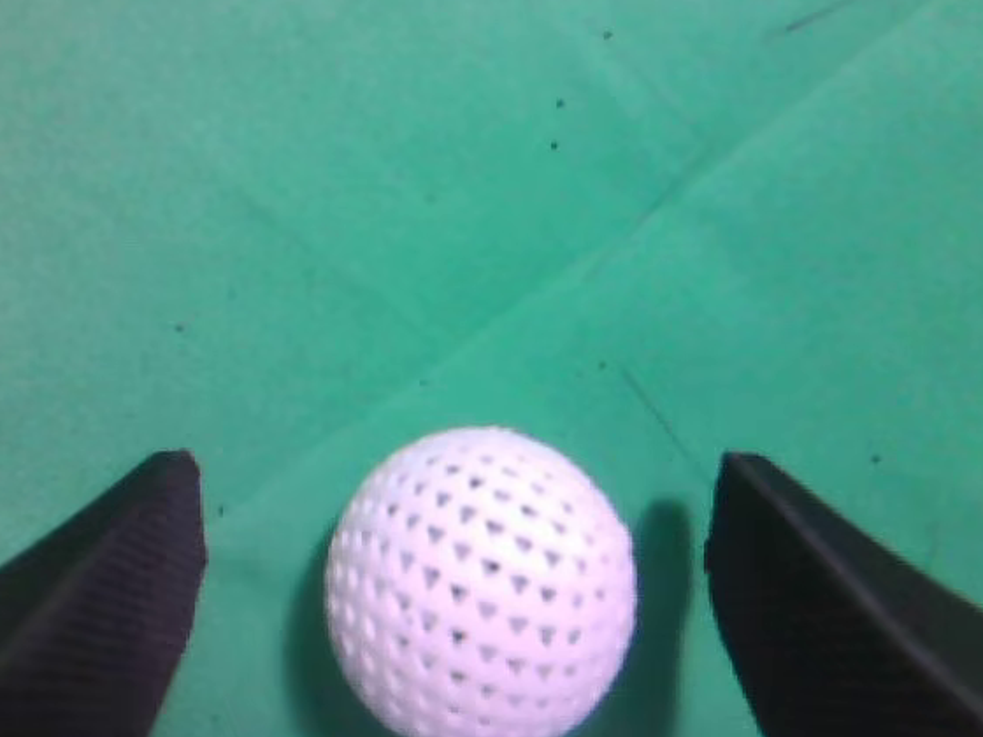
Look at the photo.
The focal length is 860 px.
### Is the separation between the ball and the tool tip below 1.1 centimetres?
No.

